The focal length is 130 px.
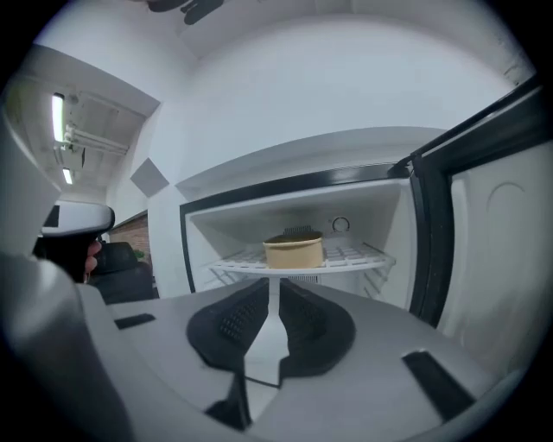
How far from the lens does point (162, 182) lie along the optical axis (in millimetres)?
640

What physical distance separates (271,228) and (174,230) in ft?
2.095

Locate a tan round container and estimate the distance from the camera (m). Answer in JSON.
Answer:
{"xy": [295, 250], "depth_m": 0.194}

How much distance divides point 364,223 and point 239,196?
30.0 centimetres

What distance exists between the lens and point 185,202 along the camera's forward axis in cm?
73.4

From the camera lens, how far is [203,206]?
219mm

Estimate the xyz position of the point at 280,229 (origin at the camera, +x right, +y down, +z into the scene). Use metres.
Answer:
(0.010, 0.033, 0.384)

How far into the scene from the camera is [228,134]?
0.543 meters

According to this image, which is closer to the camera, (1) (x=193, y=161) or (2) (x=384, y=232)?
(2) (x=384, y=232)

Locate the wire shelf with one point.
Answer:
(363,257)

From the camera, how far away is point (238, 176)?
0.693m

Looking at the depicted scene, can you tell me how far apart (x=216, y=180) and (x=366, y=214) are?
2.517 ft

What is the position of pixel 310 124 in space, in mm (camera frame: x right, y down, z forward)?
(127, -356, 426)

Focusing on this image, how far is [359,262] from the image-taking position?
0.613ft

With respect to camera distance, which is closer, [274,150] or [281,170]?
[274,150]

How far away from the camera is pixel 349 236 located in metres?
0.317

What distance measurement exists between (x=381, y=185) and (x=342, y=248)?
0.682ft

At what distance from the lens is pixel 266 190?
0.595ft

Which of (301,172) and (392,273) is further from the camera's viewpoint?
(301,172)
